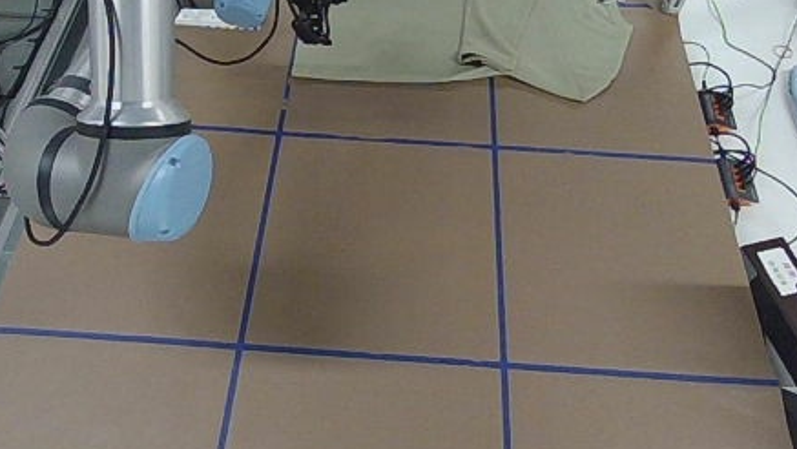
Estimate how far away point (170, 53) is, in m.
0.699
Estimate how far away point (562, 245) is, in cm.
112.1
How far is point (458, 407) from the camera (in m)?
0.970
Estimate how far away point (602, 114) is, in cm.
128.5
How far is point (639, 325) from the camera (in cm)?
104.2
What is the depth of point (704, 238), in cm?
112.6
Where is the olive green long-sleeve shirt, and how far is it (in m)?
(538, 2), 1.453 m
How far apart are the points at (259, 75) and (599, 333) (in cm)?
77.7
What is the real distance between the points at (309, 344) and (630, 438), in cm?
47.7
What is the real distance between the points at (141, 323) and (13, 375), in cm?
19.0
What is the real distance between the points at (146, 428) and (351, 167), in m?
0.528
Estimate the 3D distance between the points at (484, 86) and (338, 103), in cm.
28.7
